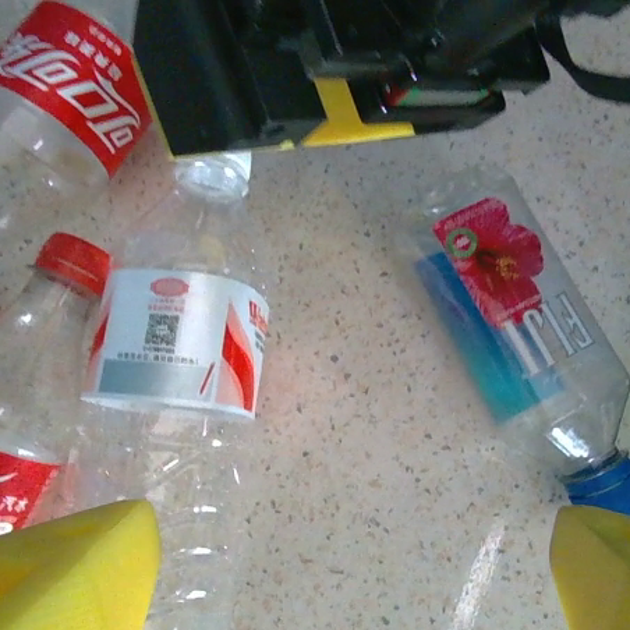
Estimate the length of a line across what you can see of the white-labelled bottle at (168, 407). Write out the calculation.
True size: about 6.0 cm
Edge pixels: (85, 399), (252, 417)
Apparent size = sqrt((252 - 85)^2 + (417 - 399)^2) = 168 px
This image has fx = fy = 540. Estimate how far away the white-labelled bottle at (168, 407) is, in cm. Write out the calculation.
Depth = focal length * true size / apparent size = 540 * 6.0 / 168 = 19.3 cm
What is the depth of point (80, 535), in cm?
7.6
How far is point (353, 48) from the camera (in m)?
0.117
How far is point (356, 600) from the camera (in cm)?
23.5
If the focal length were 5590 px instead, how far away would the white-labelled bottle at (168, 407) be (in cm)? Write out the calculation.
Depth = focal length * true size / apparent size = 5590 * 6.0 / 168 = 199.6 cm
